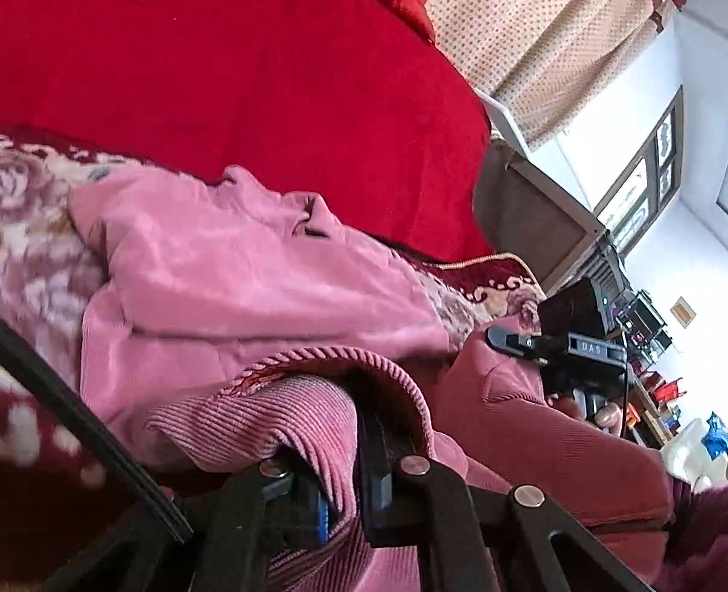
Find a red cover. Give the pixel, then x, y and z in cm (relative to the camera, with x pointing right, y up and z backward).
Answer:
[192,52], at (-23.3, 34.5, -39.8)

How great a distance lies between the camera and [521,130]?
1313 mm

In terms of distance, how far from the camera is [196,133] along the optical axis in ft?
1.42

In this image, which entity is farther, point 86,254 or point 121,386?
point 86,254

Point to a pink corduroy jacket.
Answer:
(229, 276)

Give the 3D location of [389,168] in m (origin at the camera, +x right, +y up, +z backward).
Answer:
(0.050, 0.236, -0.660)

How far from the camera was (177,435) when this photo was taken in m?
0.10

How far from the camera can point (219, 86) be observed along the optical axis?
1.437 feet

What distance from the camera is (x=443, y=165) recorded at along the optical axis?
2.484 feet

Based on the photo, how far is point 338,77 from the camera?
0.56 meters

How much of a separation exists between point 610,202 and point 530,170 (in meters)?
1.88

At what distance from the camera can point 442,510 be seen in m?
0.07

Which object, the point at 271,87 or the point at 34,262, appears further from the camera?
the point at 271,87

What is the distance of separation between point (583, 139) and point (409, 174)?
2.01m

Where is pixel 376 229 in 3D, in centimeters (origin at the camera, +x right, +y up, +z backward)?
(2.3, 11.8, -65.7)

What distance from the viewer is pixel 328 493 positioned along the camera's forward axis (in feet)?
0.26

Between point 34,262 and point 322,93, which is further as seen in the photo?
point 322,93

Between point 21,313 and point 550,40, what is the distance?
5.117 feet

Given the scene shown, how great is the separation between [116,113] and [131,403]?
15.80 inches
